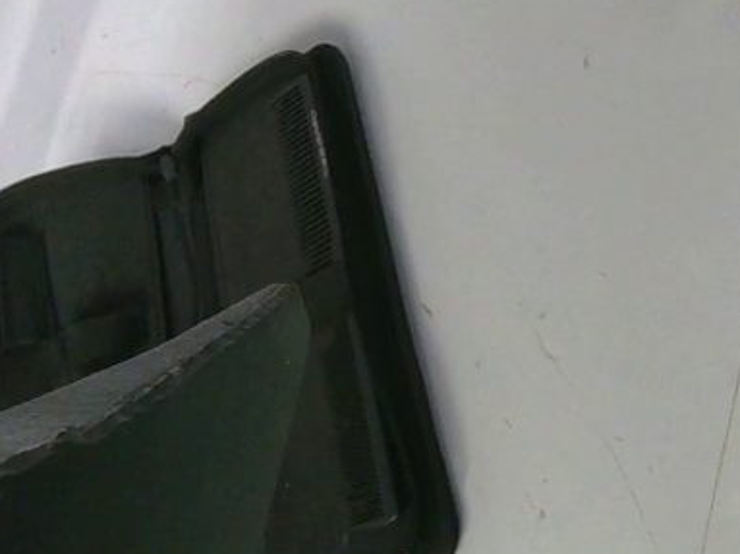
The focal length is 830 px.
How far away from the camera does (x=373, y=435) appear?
1.009ft

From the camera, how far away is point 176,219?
40.4 cm

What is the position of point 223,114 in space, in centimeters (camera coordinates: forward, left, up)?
(39.2, 6.4, 7.4)

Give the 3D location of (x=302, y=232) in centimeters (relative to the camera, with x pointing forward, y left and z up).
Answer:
(34.8, 2.6, 1.8)

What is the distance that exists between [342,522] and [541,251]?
4.79 inches

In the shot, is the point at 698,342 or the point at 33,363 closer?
the point at 698,342

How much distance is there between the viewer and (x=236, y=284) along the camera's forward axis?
0.375 metres

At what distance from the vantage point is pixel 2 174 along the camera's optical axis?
0.535 metres

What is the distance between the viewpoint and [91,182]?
1.384 ft

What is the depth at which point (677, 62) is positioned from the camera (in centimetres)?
25.8

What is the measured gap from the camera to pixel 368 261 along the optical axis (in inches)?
12.72

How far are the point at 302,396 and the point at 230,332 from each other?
217 mm

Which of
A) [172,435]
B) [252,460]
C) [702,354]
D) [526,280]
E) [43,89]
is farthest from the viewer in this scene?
[43,89]

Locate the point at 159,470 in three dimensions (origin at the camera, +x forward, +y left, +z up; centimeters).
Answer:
(10.3, 2.3, -2.2)

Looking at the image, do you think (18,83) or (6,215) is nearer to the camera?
(6,215)

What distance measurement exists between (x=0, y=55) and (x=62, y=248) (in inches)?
8.37

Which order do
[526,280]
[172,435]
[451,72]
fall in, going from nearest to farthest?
[172,435] → [526,280] → [451,72]

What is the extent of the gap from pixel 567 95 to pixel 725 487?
141 mm

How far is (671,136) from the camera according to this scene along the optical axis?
0.256 m

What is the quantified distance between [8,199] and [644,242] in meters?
0.306

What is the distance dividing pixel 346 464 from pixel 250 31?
0.693 ft

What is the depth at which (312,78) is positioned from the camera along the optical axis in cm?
35.4

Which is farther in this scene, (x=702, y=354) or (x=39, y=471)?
(x=702, y=354)
